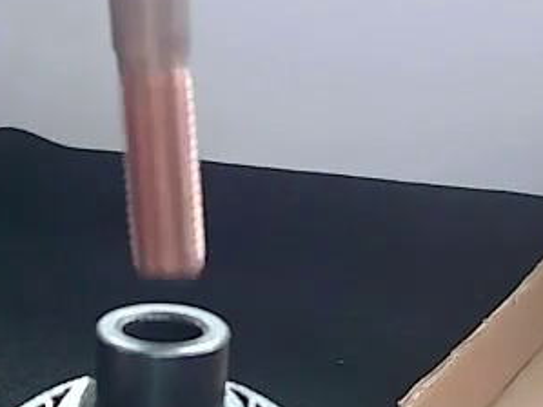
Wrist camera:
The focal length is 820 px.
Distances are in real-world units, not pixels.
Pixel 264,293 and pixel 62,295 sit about 9.6 centimetres from each other.
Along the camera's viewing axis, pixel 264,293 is 38.5 centimetres out.
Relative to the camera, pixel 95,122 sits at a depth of 51.1 centimetres.
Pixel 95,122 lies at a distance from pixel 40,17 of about 7.0 centimetres.
